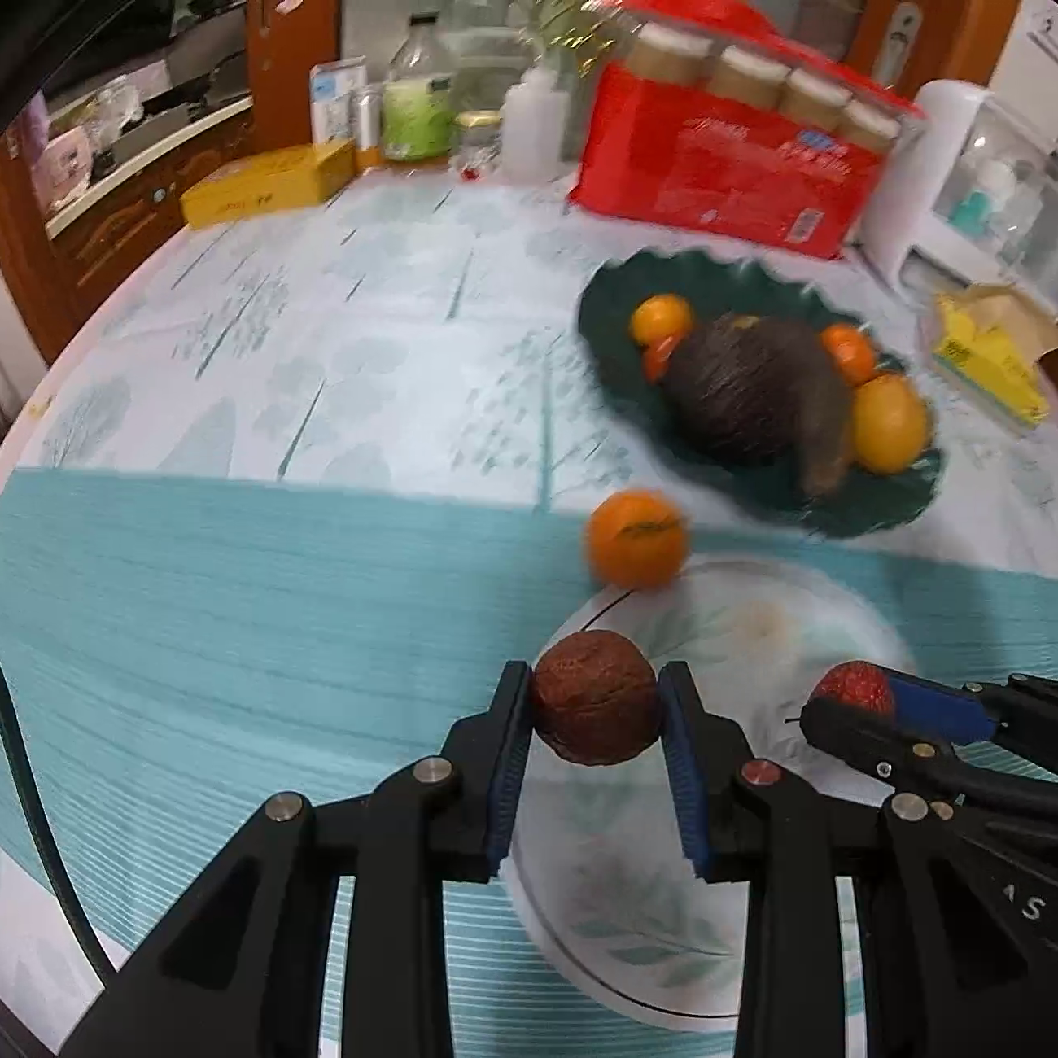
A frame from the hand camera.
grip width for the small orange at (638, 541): 38 mm
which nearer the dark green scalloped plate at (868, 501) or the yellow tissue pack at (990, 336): the dark green scalloped plate
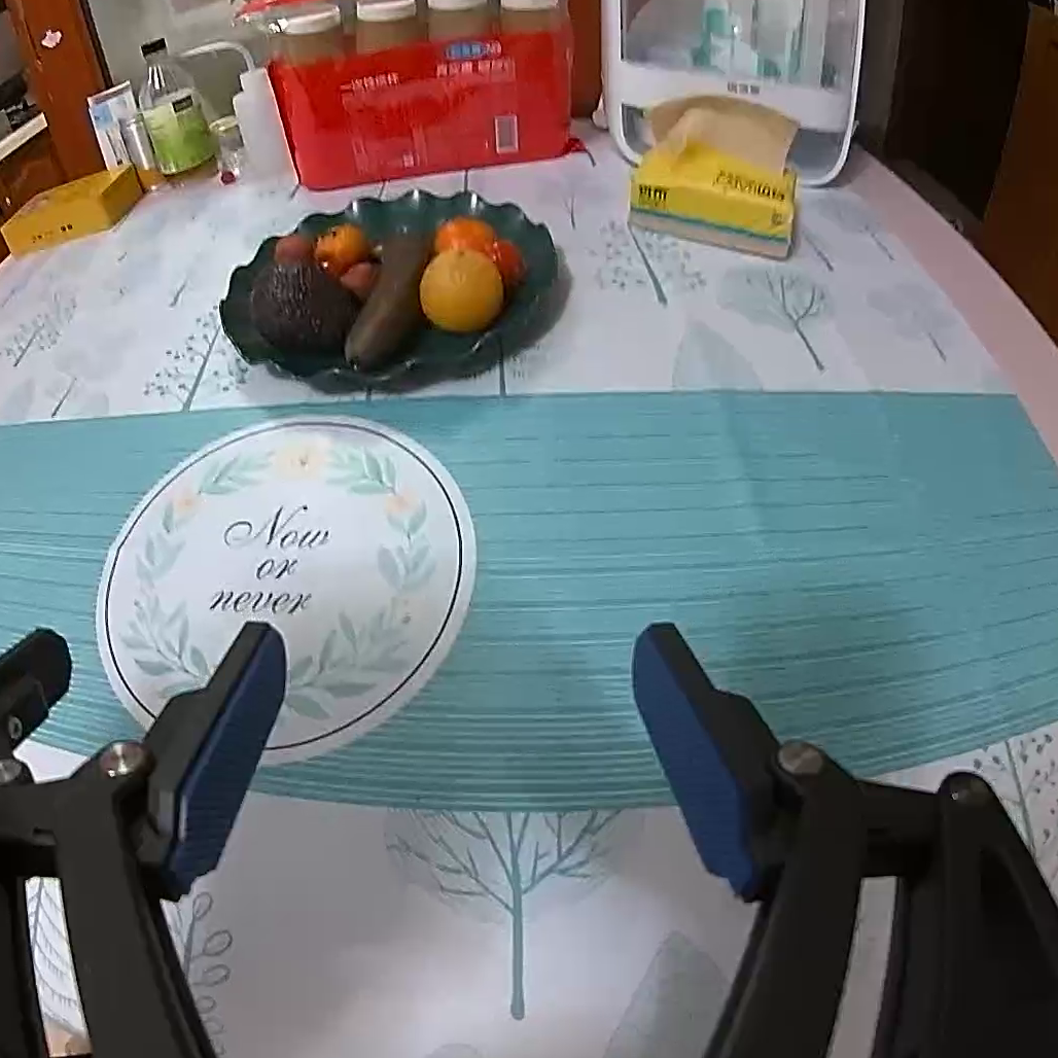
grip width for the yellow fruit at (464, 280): 51 mm
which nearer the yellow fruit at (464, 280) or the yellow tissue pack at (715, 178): the yellow fruit
